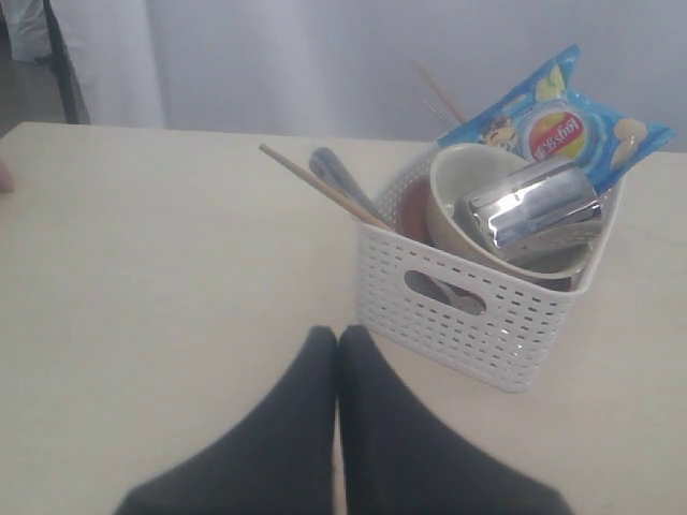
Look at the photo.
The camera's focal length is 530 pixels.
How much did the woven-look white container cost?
The photo can't show its price.

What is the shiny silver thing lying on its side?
A metal cup

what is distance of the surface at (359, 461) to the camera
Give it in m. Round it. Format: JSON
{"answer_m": 0.07}

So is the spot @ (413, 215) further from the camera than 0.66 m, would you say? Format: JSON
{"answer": false}

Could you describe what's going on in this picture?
A white perforated basket sits on a pale tabletop, filled with a bowl, a shiny metal cup, a blue snack bag and some long, thin items. The dark jaws of a gripper reach in from the bottom of the view. A light-coloured sheet or curtain hangs behind the table.

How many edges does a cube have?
A cube has twelve edges.

